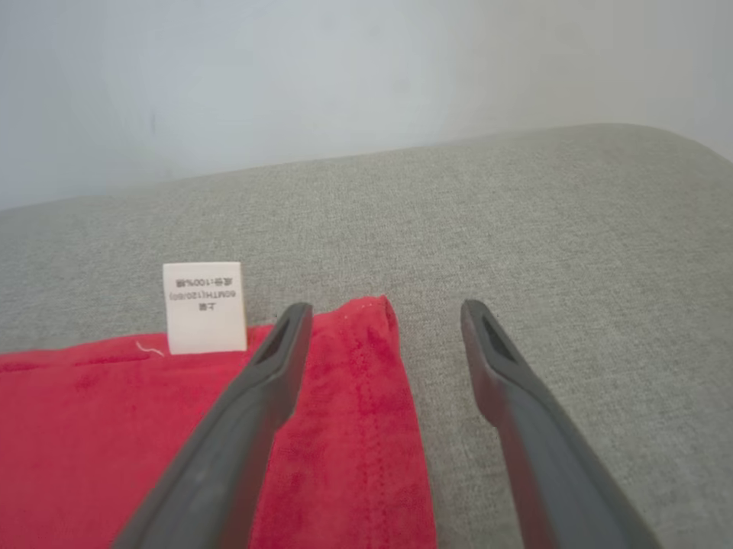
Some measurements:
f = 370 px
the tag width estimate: 2.6 cm.
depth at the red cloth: 12.2 cm.
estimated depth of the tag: 13.2 cm.
